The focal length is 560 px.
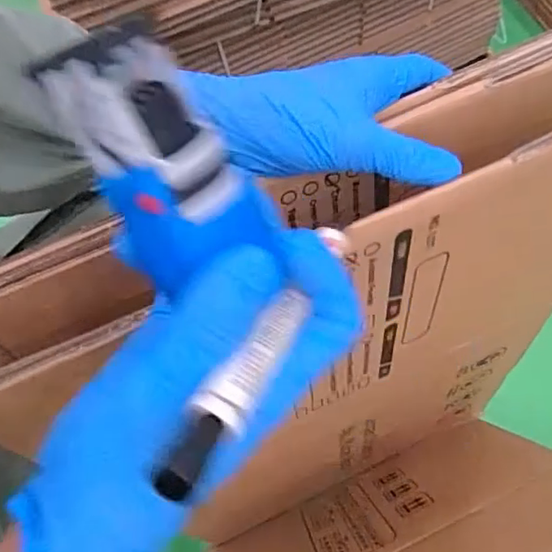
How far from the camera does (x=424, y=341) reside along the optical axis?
0.450 meters

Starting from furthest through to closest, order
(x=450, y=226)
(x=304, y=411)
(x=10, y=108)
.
(x=304, y=411) → (x=450, y=226) → (x=10, y=108)

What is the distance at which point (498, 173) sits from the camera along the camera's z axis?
295 millimetres

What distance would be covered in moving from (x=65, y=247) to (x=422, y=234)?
18.9cm

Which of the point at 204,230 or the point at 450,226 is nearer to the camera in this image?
the point at 204,230

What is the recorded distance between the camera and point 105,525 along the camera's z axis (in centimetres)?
18.5

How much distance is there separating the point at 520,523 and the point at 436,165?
382mm

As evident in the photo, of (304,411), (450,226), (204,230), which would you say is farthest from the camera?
(304,411)

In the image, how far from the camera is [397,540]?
1.885 feet

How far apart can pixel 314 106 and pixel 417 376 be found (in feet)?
1.022

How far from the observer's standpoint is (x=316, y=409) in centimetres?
46.6

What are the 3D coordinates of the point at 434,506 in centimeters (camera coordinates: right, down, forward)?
(17.5, 25.3, 60.5)

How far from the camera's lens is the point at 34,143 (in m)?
0.279

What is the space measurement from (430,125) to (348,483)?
1.903 ft

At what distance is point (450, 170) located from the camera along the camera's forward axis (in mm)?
295

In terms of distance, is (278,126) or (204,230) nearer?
(204,230)

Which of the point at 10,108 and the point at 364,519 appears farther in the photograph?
the point at 364,519

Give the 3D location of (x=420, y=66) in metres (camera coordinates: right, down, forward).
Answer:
(0.086, -0.123, 0.327)

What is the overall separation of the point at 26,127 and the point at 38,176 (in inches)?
1.06

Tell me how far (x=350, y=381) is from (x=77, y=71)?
342 mm

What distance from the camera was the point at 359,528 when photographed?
2.072ft

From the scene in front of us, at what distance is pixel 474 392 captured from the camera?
26.85 inches

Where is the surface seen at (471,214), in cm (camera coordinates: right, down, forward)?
(11.1, -3.5, 31.2)
